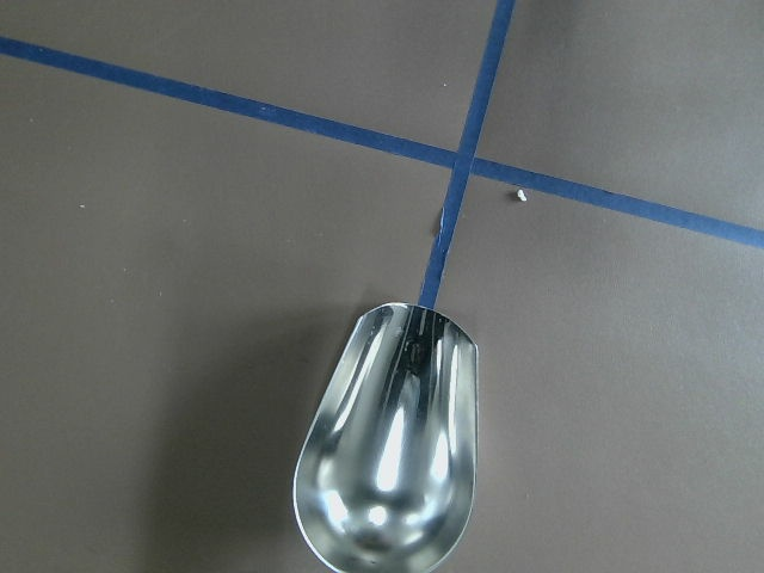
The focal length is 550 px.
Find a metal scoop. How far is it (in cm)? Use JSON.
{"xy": [386, 466], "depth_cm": 31.2}
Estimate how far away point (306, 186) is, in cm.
33.1
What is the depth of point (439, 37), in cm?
32.9
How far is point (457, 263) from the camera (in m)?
0.33
